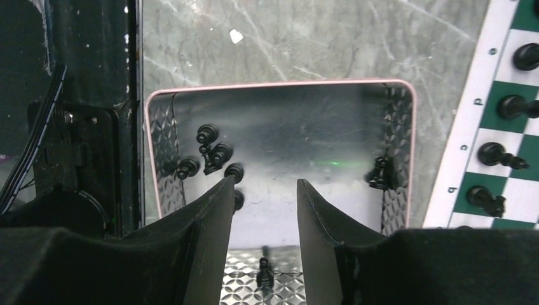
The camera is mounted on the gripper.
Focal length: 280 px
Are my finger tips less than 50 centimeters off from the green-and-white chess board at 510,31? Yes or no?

Yes.

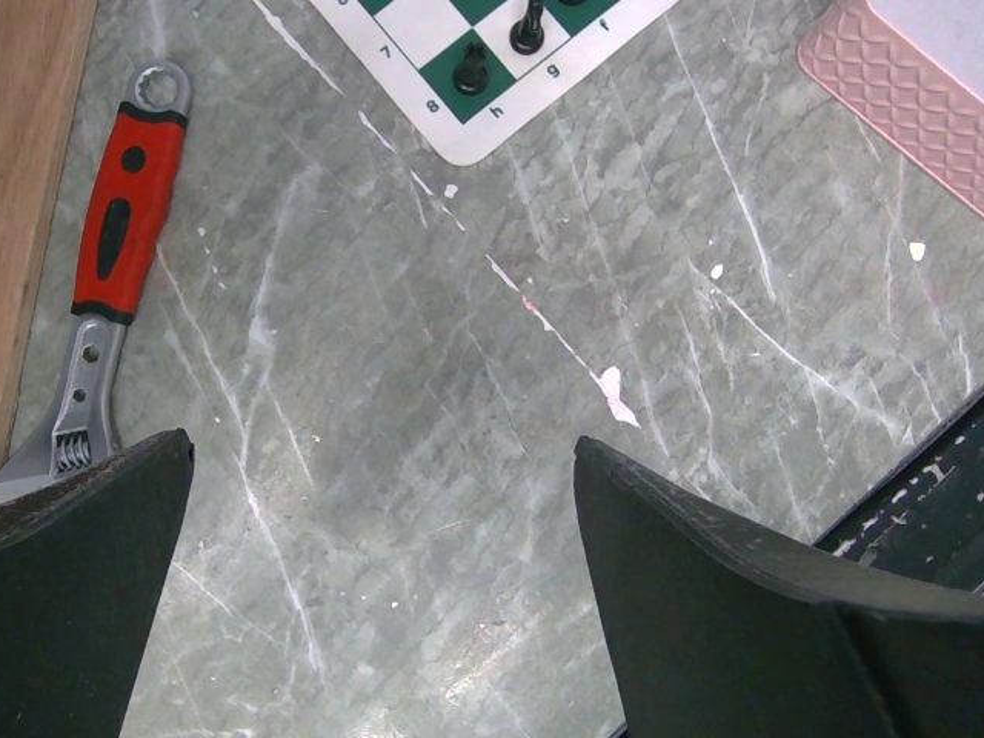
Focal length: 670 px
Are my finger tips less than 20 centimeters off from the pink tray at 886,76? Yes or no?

No.

